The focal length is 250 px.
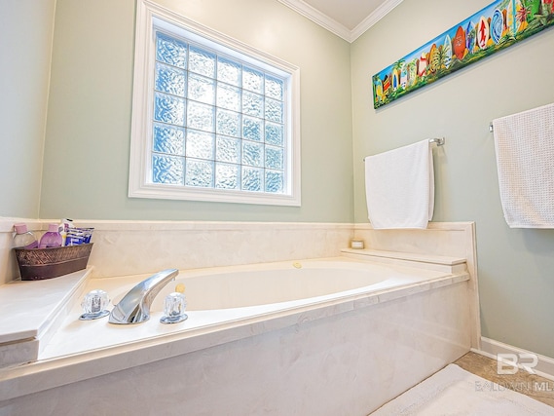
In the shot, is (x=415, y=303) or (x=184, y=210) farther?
(x=184, y=210)

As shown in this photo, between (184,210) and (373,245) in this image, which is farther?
(373,245)

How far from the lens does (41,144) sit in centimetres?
126

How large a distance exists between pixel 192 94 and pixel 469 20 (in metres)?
1.90

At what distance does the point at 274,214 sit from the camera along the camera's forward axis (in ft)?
6.41

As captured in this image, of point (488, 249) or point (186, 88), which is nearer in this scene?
point (488, 249)

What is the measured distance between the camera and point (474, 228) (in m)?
1.55

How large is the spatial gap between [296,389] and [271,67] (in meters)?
2.15

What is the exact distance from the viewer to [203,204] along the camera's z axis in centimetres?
168

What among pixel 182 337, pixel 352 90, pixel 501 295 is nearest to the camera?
pixel 182 337

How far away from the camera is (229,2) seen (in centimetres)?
185

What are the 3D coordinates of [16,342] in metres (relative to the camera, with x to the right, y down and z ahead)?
(-0.53, 0.27, 0.51)

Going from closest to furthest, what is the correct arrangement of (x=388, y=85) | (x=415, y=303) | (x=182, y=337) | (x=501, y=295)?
1. (x=182, y=337)
2. (x=415, y=303)
3. (x=501, y=295)
4. (x=388, y=85)

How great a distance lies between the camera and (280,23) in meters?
2.10

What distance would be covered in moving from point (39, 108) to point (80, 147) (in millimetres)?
226

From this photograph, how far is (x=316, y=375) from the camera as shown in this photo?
87cm

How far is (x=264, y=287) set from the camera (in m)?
1.65

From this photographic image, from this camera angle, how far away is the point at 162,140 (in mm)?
1660

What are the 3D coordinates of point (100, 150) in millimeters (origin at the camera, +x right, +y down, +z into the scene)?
(-980, -320, 1404)

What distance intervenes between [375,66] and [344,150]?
0.78 meters

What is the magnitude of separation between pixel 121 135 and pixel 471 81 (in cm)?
220

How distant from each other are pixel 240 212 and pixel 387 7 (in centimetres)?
215

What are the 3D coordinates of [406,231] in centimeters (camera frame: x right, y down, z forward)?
(102, 18, 194)
